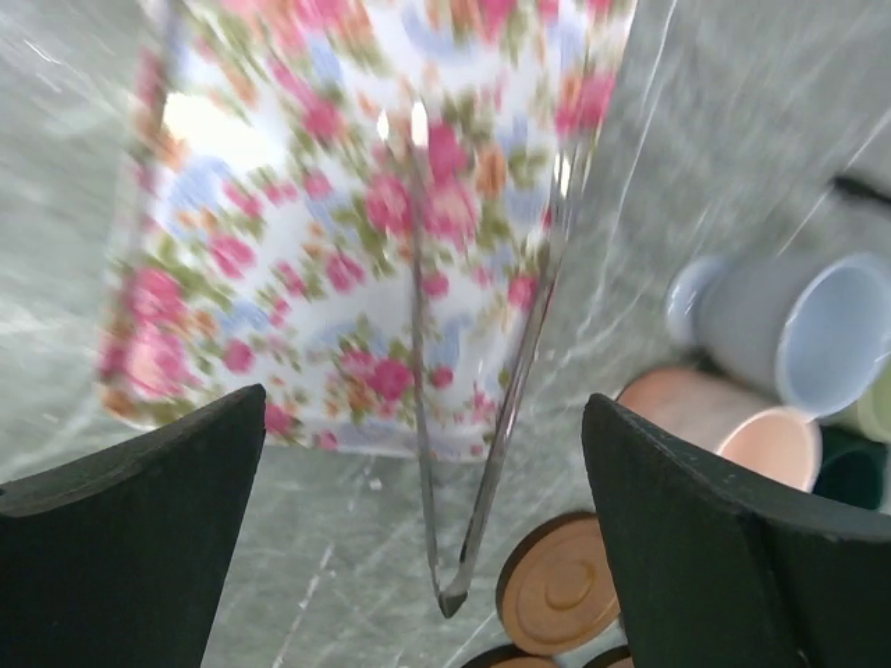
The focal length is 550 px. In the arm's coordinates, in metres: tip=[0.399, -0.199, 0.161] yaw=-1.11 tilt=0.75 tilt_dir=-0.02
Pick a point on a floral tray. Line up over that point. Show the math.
Floral tray: at (261, 242)
Spot straight below the gripper: (323, 311)
Gap right in the image: about -0.028 m
Gap up in the image: about 0.035 m
Image right, in the arm's axes = (cos(yaw), sin(yaw)) = (cos(-1.11), sin(-1.11)) = (0.445, -0.896)
Image up, in the arm's axes = (-sin(yaw), cos(yaw)) = (0.896, 0.445)
Move = gap right * image right + gap up * image up = -0.028 * (0.445, -0.896) + 0.035 * (0.896, 0.445) = (0.019, 0.041) m
New position = tip + move = (0.399, -0.199) + (0.019, 0.041) = (0.418, -0.158) m
Length of the move = sqrt(0.019^2 + 0.041^2) = 0.045 m
Lined up before moving (within 0.02 m)? 0.045 >= 0.02, so no
